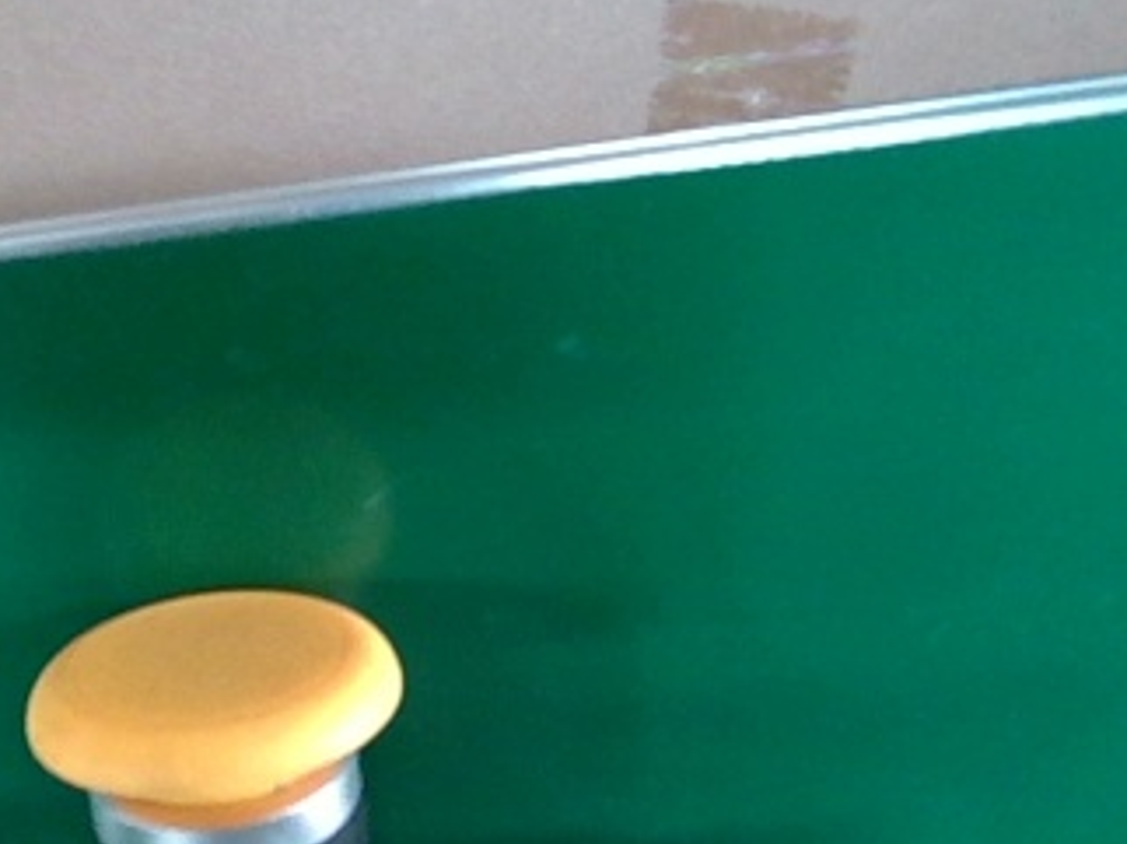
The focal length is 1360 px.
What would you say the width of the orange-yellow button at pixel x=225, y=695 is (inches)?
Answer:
1.5 inches or so.
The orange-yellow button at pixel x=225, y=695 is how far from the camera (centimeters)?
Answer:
13.9 centimeters or so.
